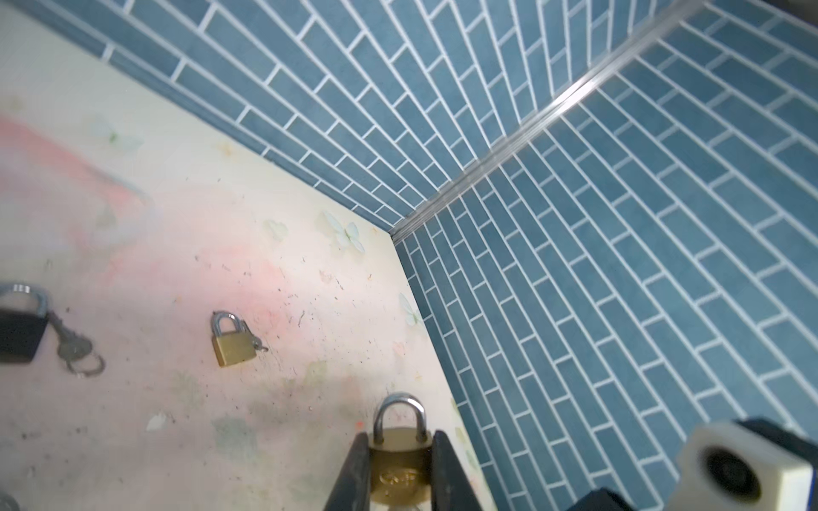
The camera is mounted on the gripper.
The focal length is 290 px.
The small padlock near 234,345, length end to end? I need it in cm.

Around 5.6 cm

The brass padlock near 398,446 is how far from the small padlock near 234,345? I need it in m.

Around 0.266 m

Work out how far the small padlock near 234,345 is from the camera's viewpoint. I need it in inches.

Around 11.5 in

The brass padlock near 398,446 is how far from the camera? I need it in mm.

Around 85 mm

